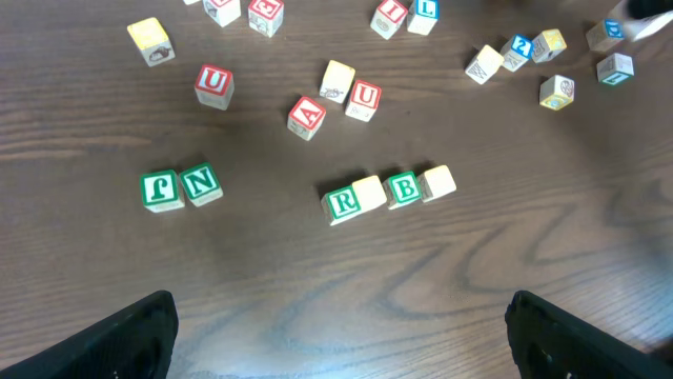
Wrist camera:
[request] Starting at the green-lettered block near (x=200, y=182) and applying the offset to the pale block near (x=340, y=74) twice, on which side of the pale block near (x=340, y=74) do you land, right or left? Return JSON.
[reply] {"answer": "right"}
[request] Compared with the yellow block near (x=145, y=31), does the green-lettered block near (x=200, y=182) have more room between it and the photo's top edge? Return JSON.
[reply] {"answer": "yes"}
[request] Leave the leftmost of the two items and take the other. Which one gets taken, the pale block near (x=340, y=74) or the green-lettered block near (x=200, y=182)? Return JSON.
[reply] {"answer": "the pale block"}
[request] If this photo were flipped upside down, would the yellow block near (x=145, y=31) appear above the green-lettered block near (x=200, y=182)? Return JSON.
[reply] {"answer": "no"}
